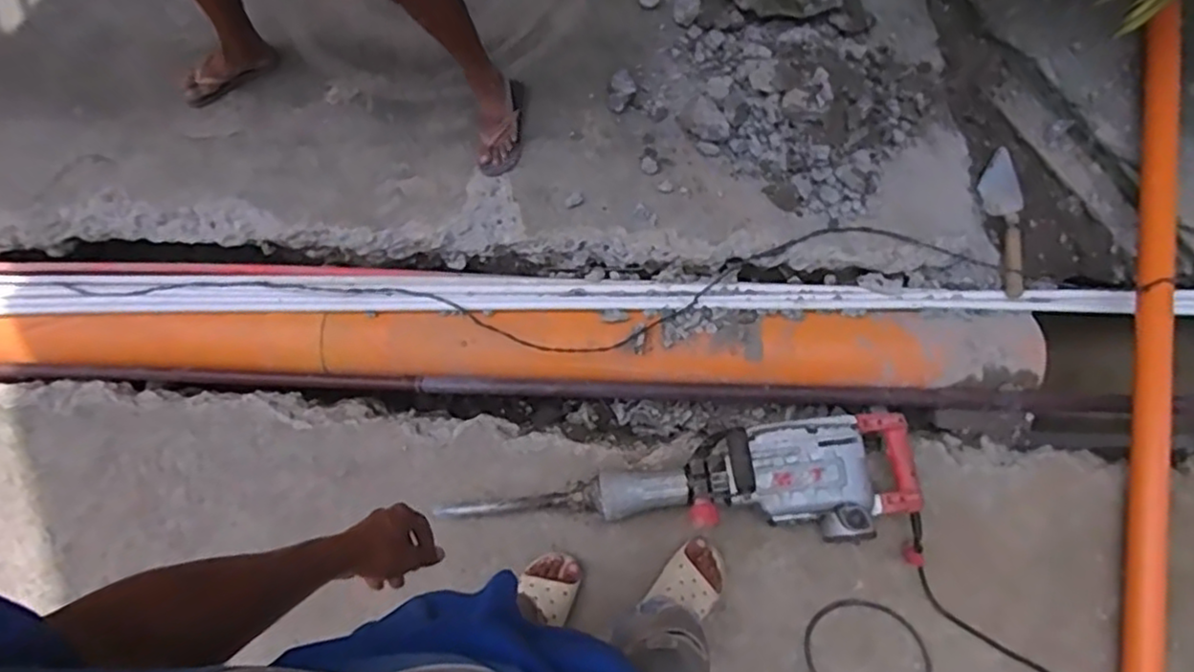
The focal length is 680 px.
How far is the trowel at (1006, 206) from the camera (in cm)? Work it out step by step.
Edges: (987, 162), (1023, 291)
True size ≈ 28.8 cm
Size in pixels = √((1023 − 987)² + (291 − 162)²) = 134 px
Depth = focal length × true size ÷ size in pixels = 680 × 28.8 ÷ 134 = 146.1 cm
